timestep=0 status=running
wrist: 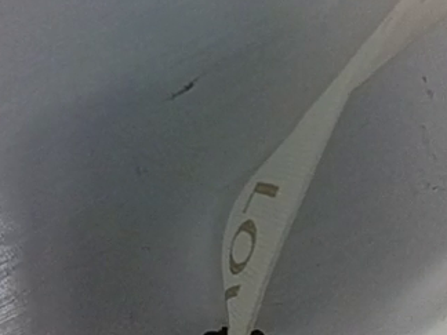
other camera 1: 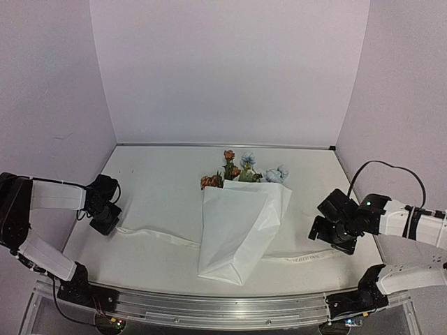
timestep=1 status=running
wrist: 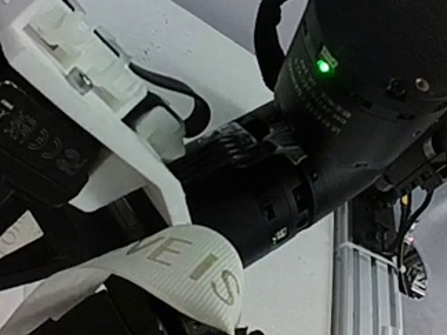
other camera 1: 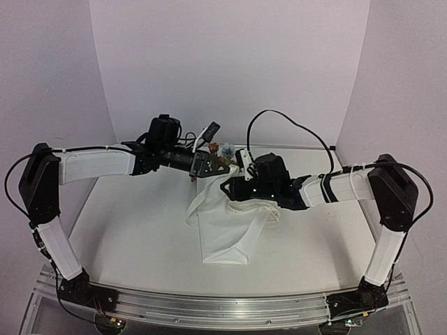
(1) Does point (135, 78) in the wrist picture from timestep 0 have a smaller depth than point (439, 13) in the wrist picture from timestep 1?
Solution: Yes.
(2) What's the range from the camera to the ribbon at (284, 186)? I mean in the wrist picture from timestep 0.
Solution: 97 millimetres.
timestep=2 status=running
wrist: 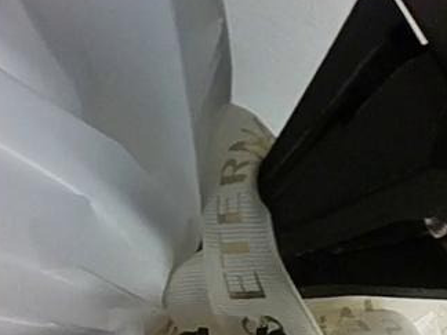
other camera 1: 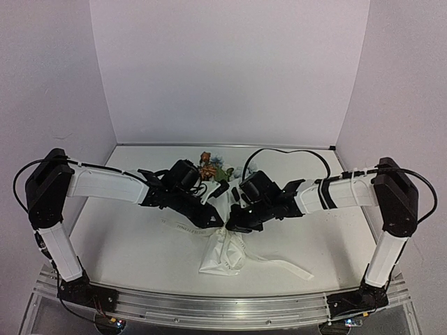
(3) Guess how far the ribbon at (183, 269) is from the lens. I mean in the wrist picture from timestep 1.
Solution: 104 millimetres.
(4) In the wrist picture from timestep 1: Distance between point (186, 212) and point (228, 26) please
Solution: 562 millimetres.
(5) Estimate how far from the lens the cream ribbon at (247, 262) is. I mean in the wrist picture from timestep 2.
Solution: 99 millimetres.
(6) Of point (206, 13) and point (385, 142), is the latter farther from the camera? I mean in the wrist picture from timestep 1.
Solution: No.
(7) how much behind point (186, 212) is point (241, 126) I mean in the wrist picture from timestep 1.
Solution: 42 millimetres.
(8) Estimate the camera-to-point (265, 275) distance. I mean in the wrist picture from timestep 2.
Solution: 97 millimetres.
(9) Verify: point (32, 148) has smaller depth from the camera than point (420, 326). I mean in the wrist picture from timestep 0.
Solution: Yes.
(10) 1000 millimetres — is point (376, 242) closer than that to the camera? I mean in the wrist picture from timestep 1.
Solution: Yes.
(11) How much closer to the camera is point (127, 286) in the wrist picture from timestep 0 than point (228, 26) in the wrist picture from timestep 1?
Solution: 573 millimetres.
